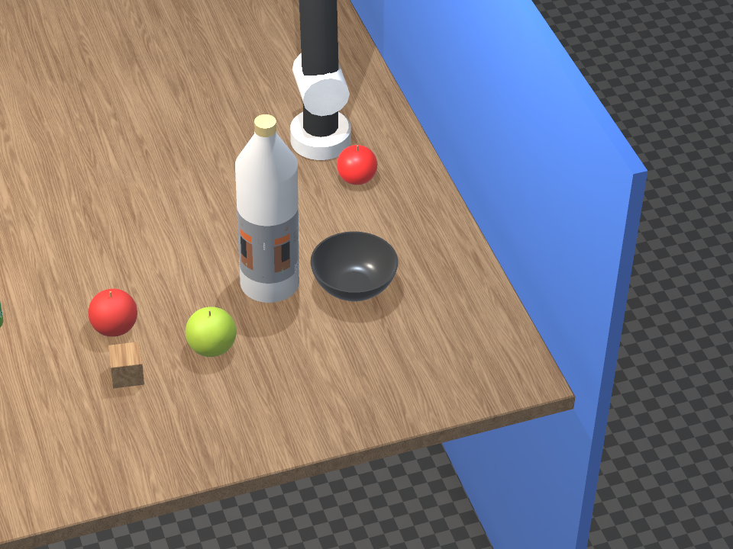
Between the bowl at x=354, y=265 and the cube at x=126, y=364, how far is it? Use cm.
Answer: 40 cm
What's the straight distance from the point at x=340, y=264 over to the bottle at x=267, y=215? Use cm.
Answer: 21 cm
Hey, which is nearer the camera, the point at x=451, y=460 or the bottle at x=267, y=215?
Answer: The bottle at x=267, y=215
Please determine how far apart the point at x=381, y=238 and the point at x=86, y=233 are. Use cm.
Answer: 45 cm
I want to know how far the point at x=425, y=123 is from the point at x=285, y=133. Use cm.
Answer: 25 cm
